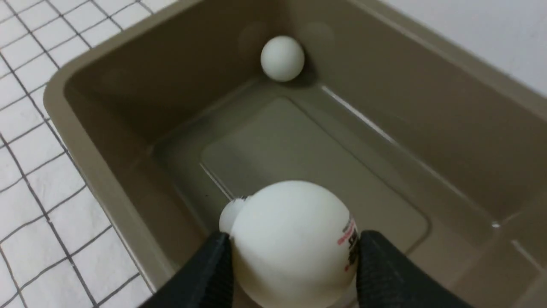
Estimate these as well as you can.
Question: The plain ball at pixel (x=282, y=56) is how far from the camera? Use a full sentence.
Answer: The plain ball at pixel (x=282, y=56) appears at a camera distance of 360 mm.

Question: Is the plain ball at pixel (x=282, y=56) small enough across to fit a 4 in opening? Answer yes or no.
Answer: Yes

